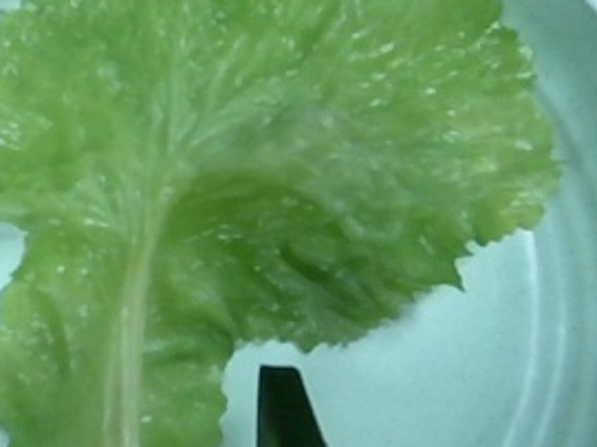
[INFO] lettuce (x, y): (256, 128)
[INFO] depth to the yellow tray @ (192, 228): No yellow tray in this image
